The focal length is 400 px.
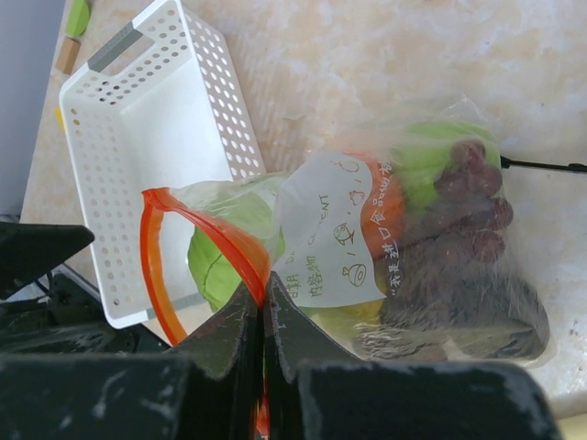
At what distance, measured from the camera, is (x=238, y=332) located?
87 mm

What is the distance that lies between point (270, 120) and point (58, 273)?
16.62 inches

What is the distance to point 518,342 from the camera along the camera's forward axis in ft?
0.988

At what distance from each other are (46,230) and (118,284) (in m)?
0.210

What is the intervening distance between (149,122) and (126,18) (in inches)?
6.12

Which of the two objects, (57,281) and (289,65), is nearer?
(289,65)

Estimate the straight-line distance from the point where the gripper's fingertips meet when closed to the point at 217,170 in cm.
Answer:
32.4

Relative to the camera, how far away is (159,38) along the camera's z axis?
43.4 cm

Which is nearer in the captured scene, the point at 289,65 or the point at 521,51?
the point at 521,51

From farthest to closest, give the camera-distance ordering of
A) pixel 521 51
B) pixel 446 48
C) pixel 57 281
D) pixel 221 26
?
pixel 57 281
pixel 221 26
pixel 446 48
pixel 521 51

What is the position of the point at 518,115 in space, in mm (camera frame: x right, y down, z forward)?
(175, -81, 316)

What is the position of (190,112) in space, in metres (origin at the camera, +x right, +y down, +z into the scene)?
(-0.125, -0.130, 0.473)

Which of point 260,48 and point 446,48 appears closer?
point 446,48

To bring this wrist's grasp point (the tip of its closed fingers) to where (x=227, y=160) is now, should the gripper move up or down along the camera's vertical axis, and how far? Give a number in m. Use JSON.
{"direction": "up", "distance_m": 0.075}

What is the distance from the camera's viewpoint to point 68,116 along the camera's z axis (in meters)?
0.462

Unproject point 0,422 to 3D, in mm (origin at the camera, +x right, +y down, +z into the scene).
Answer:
(-23, 16, 29)

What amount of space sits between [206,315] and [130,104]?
300mm

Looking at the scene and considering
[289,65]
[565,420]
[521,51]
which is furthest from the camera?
[289,65]

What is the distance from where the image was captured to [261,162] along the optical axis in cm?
42.1

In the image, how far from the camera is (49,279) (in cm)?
58.7

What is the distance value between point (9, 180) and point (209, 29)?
1.655 ft

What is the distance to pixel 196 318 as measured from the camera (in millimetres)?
464

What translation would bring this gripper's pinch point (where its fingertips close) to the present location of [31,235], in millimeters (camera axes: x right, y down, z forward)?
(-150, -12, 87)

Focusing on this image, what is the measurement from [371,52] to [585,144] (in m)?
0.187

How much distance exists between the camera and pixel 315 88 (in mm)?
396

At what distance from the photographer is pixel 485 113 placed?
1.071 ft

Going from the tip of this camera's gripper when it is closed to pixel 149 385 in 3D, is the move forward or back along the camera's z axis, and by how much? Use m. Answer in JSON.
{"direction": "back", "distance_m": 0.117}
